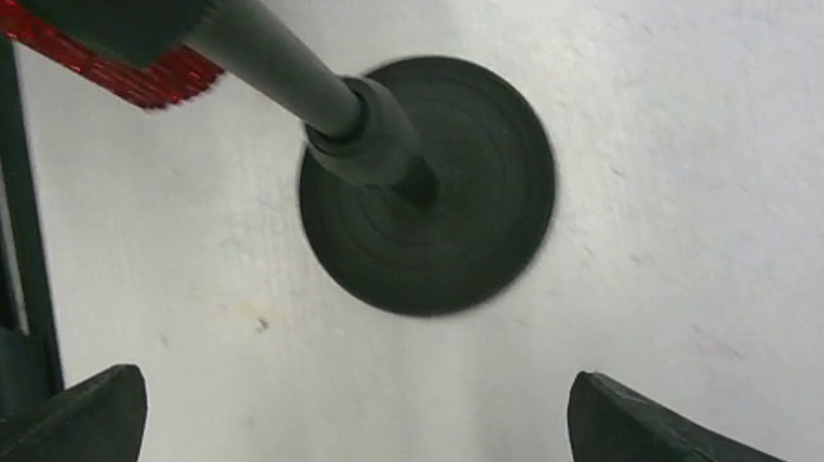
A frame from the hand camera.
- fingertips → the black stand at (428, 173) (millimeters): 153
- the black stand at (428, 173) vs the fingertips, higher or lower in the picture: higher
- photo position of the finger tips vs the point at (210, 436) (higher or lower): higher
